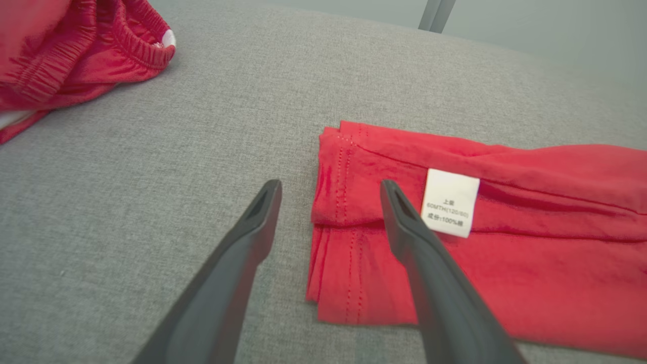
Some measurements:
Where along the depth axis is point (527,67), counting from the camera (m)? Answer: 0.302 m
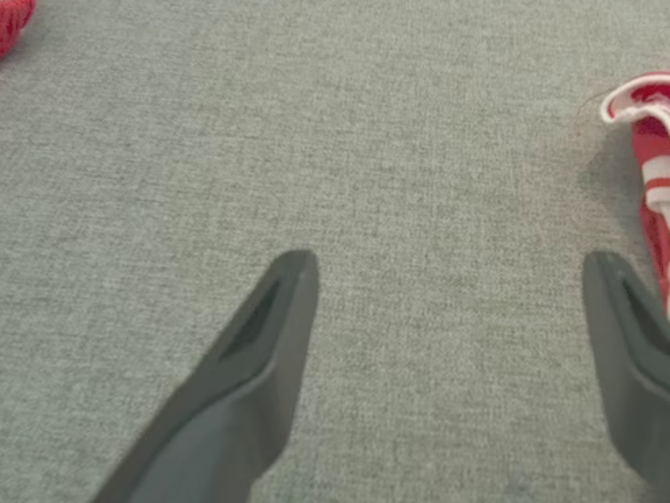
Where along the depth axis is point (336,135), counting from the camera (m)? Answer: 0.206 m
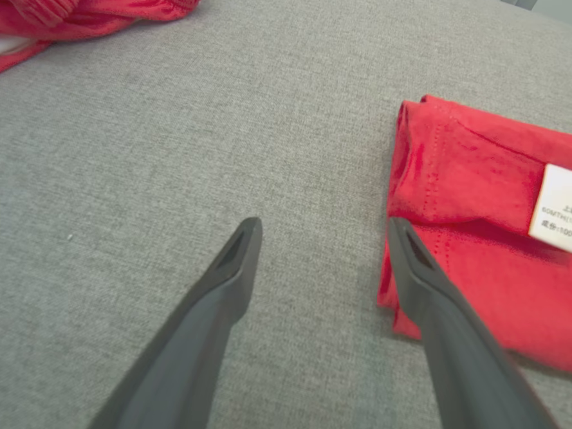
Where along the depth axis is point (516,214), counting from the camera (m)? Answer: 0.112 m
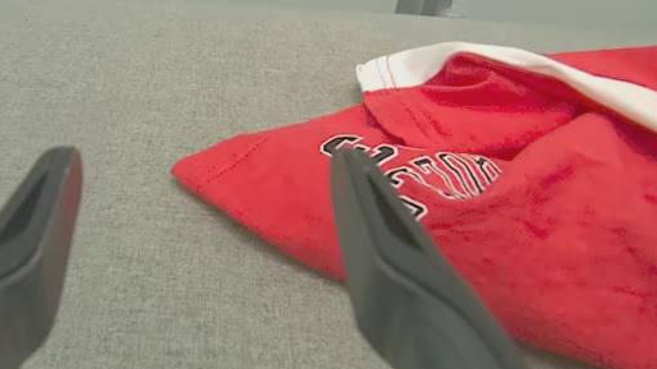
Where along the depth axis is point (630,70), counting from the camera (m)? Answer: 0.296 m
